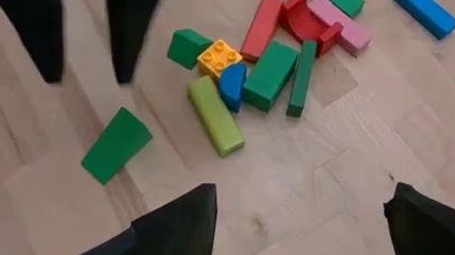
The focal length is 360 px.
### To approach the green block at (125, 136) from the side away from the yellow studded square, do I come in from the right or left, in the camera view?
left

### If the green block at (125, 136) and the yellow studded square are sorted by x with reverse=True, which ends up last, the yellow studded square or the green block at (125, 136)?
the green block

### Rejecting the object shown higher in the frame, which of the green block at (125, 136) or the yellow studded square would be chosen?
the green block

